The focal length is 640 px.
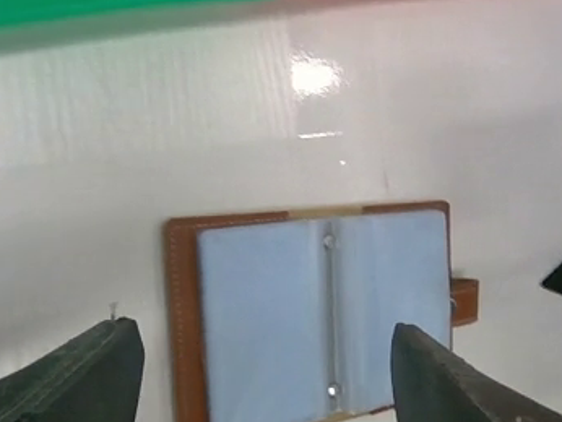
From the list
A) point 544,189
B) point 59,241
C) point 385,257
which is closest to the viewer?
point 59,241

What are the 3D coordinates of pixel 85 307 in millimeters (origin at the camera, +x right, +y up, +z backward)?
(-74, -37, -238)

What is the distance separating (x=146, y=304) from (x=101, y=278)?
21mm

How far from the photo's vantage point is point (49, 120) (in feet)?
0.76

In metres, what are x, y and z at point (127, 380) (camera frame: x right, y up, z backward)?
(-0.034, -0.038, -0.139)

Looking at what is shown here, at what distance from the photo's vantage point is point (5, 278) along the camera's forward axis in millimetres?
224

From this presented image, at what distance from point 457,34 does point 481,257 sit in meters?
0.12

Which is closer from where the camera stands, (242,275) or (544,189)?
(242,275)

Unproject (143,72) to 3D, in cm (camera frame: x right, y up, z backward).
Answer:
(-5.3, 5.3, -25.0)

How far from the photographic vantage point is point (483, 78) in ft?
1.15

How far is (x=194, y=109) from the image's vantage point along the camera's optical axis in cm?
26.2

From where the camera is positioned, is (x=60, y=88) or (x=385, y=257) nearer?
(x=60, y=88)

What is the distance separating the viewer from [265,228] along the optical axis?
27.1 centimetres

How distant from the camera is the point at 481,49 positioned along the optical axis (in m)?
0.35

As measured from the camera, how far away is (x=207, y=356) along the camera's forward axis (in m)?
0.26

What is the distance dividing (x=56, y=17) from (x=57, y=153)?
0.164 feet

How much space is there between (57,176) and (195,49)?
0.08m

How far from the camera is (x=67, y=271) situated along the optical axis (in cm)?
23.5

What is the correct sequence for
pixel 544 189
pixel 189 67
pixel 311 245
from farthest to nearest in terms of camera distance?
pixel 544 189 → pixel 311 245 → pixel 189 67

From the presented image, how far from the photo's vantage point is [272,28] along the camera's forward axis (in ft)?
0.92

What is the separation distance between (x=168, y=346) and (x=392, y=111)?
157 millimetres

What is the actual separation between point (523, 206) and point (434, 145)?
0.08 metres
